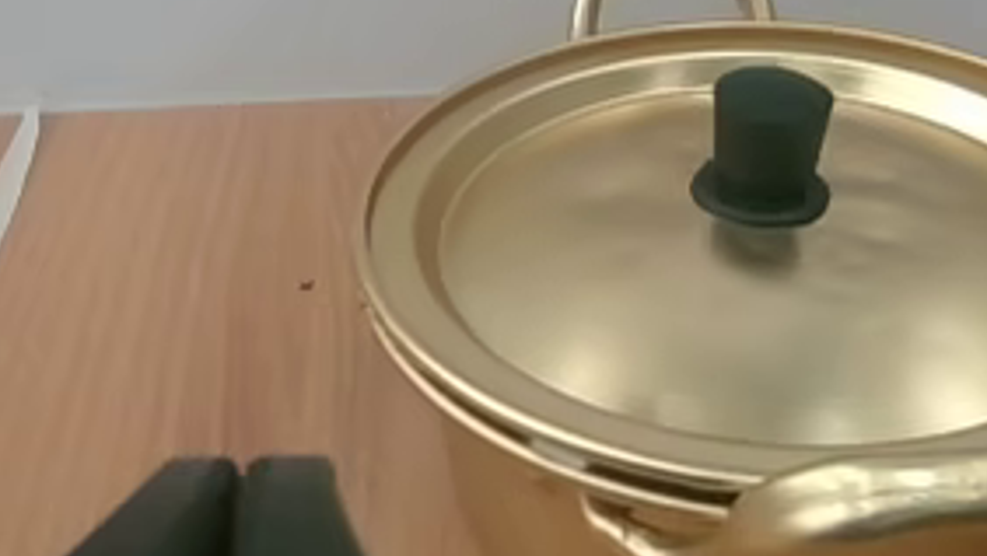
(1) gripper aperture needed for the black knob (centimeters)? Reply in plain English.
Solution: Roughly 2.0 centimeters.
(2) depth of the black knob
Answer in centimeters. Reply in plain English.
Solution: Looks like 27.0 centimeters.
(3) Can u tell how long the black knob is
Answer in centimeters. Reply in plain English.
Solution: Maybe 3.1 centimeters.
(4) What's the range from the camera to the pot (centimeters)? Reply in plain English.
Solution: 25.0 centimeters or so.
